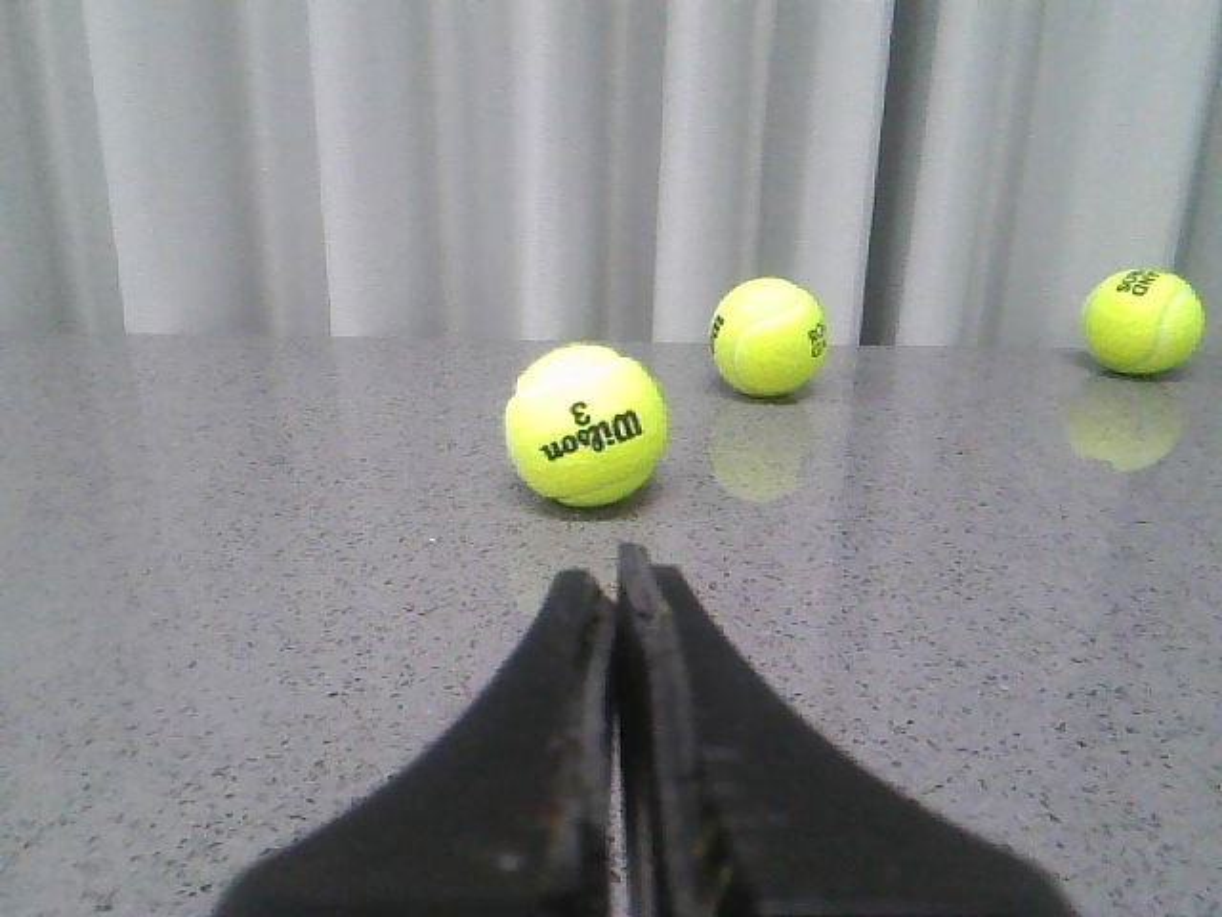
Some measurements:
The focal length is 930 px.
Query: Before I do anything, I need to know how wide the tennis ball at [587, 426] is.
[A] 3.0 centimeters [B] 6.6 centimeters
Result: B
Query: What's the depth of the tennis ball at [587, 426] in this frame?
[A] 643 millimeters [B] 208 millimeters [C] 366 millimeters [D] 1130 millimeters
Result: C
